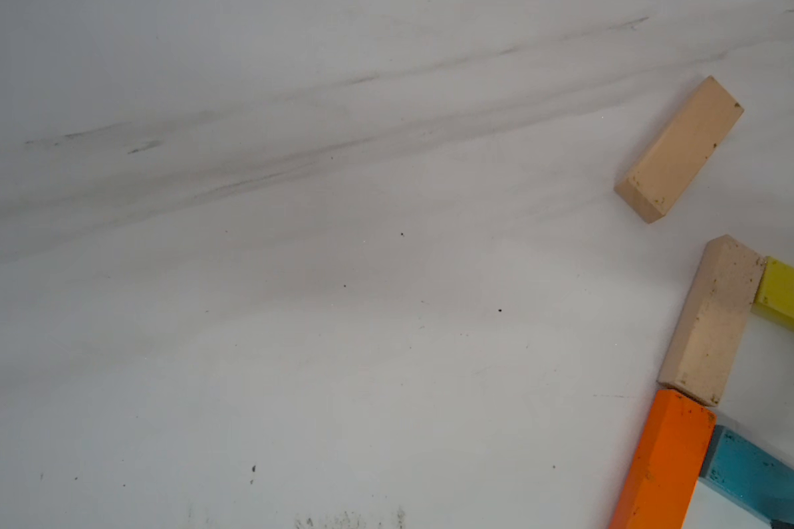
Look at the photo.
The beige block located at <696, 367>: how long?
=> 88 millimetres
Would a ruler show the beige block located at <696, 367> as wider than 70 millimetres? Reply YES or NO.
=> NO
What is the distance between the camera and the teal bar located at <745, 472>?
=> 236 millimetres
